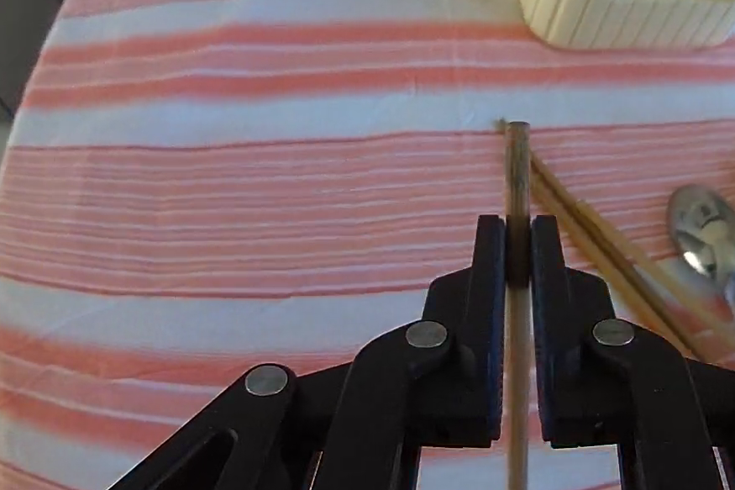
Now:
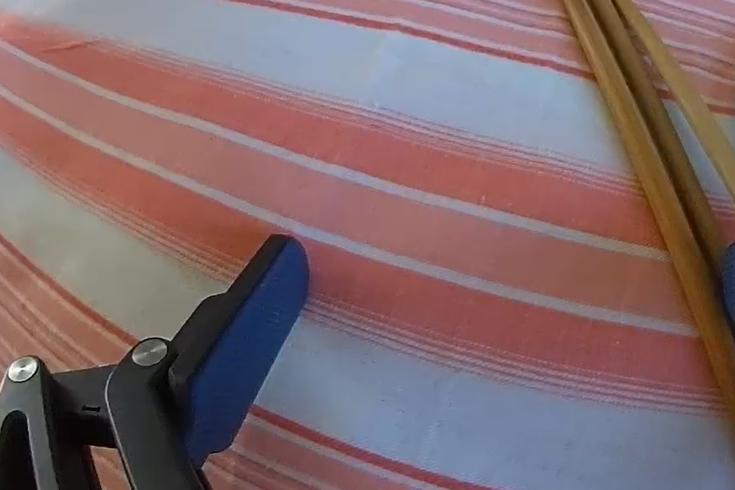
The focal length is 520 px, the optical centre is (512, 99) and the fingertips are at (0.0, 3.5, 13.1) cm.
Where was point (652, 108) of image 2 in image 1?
[629, 273]
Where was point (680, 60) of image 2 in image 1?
[631, 237]
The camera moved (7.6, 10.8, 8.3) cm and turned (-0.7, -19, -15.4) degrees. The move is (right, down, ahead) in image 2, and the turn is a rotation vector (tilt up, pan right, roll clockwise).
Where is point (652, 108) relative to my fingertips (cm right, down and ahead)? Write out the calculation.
In image 1: (629, 273)
Lens distortion: too large to triangulate
Depth ≈ 13.8 cm
Right of the camera = (x − centre x) × depth / focal length = (652 − 512) × 13.8 / 520 = 3.7 cm
Down from the camera = (y − centre y) × depth / focal length = (108 − 99) × 13.8 / 520 = 0.2 cm
Offset = (right, down, depth) − fingertips = (3.7, 0.2, 13.8) − (0.0, 3.5, 13.1) = (3.7, -3.3, 0.7) cm
Is that point where the fingertips would close? no
